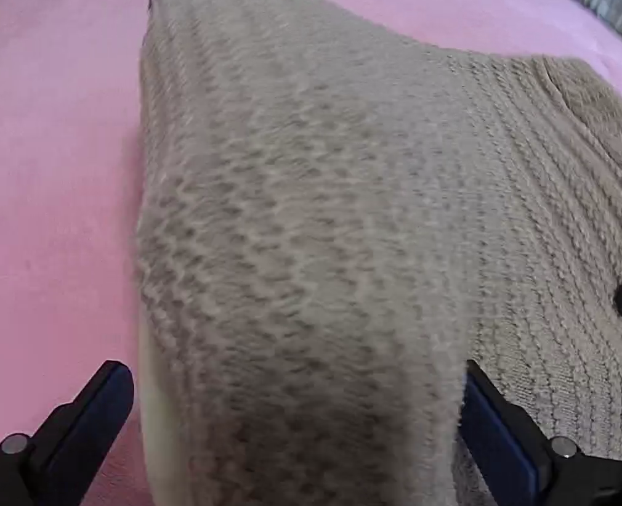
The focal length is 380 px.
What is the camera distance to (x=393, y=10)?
0.451 metres

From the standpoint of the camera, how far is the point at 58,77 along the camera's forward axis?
313 millimetres

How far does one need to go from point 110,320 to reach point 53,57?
38.6cm

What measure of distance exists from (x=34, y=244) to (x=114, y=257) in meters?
0.065

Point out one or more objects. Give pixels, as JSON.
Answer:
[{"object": "knitted sweater", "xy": [303, 224]}]

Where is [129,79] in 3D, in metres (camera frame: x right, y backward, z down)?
(-0.173, -0.310, -0.171)

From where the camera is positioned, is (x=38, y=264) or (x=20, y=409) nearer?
(x=20, y=409)

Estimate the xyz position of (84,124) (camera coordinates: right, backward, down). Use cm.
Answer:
(-19.1, -26.8, -11.1)

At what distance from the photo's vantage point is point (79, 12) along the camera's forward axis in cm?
42.7

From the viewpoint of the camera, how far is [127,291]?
0.189 meters

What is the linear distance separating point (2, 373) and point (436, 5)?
699 mm

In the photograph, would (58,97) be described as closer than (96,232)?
No

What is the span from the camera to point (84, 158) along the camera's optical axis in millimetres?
245

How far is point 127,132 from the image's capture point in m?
0.264

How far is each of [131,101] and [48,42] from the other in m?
0.266

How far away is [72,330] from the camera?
0.172 metres

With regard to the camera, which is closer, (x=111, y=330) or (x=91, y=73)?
(x=111, y=330)

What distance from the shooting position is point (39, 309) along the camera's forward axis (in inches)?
6.92
